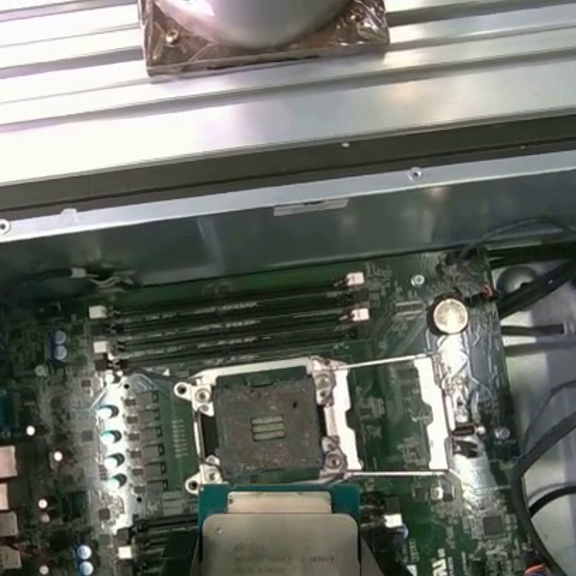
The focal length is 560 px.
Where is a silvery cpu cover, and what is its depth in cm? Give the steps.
Pixel: (194, 30)
Edge pixels: (144, 34), (388, 34)
Span in pixels = 388 - 144 = 244 px
Real span ≈ 15.7 cm
Depth = focal length × real span / span in pixels = 560 × 15.7 / 244 = 36.0 cm
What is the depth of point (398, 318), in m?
0.330
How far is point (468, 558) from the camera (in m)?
0.318
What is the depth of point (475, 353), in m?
0.327
